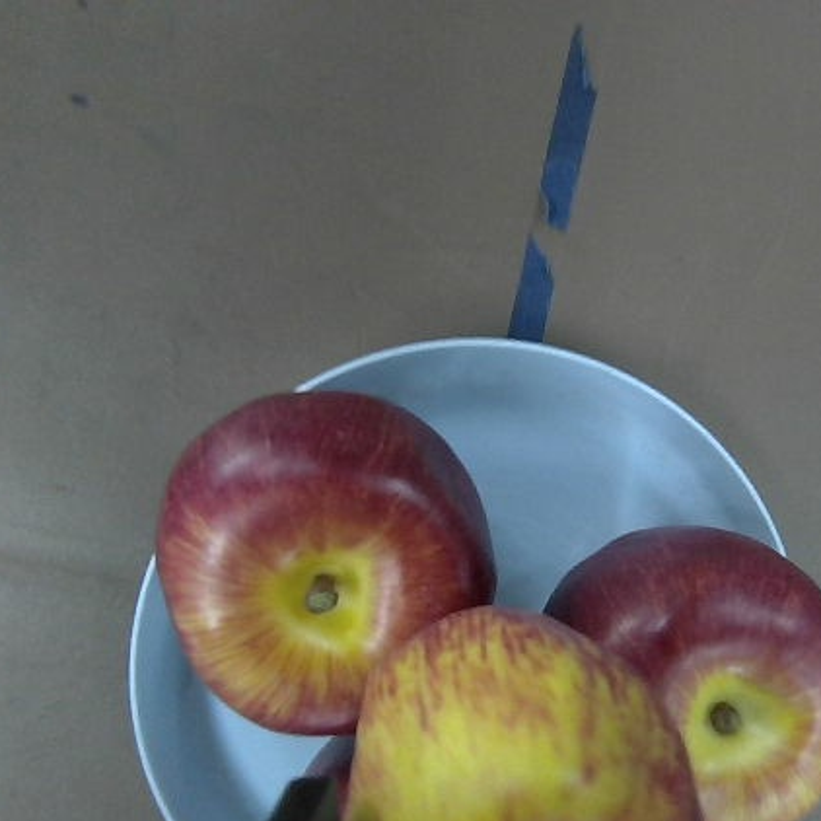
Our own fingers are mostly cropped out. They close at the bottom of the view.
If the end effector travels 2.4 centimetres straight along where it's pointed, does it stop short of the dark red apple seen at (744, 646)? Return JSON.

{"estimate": true}

